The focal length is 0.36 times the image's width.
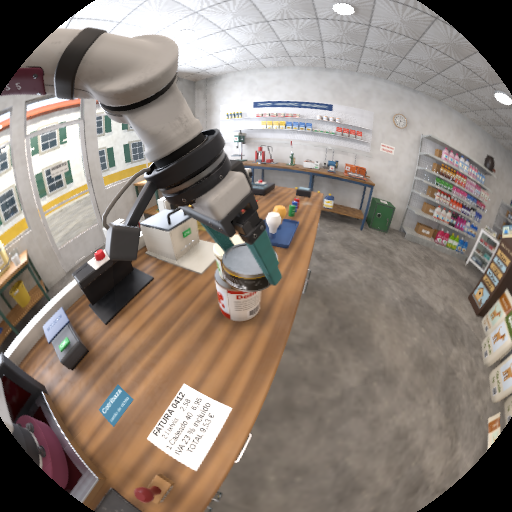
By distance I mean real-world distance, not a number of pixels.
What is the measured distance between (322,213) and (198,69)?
160.24 inches

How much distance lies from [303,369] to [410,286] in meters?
1.80

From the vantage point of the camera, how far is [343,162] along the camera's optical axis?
293.3 centimetres

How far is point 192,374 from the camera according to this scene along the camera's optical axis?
29.4cm

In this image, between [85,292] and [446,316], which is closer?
[85,292]

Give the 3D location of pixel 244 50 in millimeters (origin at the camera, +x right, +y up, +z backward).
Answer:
(-187, 3349, -1586)

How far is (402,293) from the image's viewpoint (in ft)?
5.34

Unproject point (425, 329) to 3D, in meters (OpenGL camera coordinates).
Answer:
(1.739, -0.754, -1.181)

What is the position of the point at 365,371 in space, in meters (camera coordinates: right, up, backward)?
(0.818, -0.863, -0.997)

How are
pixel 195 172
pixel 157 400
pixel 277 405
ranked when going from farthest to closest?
pixel 277 405 > pixel 157 400 > pixel 195 172

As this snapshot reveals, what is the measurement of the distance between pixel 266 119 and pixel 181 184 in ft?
13.00

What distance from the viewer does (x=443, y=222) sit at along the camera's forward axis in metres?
2.19

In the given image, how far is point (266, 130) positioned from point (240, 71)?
63.78 inches

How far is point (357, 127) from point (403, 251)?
2397 millimetres

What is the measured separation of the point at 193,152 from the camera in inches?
3.82

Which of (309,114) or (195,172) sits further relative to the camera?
(309,114)

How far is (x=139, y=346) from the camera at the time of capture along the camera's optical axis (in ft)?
1.07

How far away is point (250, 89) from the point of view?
8.774 feet

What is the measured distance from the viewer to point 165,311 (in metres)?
0.42

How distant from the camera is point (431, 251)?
96.25 inches

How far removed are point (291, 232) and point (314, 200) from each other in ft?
1.92

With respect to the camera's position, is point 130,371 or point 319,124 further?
point 319,124

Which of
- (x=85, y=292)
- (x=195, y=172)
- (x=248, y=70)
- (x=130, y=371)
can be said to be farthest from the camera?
(x=248, y=70)
